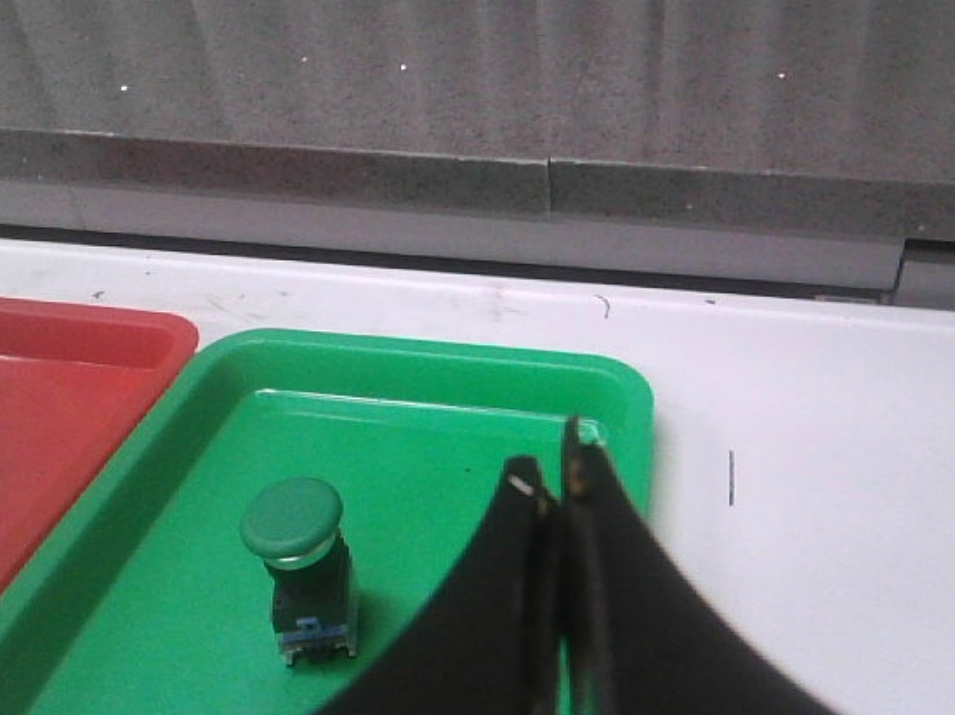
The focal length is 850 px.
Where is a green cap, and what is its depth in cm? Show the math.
Position in the image: (290, 526)
Endpoints: (263, 491), (324, 552)
Span in the image = √((324 − 263)² + (552 − 491)²) = 86 px
Physical span ≈ 3.5 cm
Distance from the camera = focal length × physical span / span in the image = 850 × 3.5 / 86 = 34.6 cm
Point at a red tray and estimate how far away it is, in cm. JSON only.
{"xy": [79, 370], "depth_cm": 52.6}
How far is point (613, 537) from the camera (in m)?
0.089
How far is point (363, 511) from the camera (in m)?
0.428
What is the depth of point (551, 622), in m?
0.089
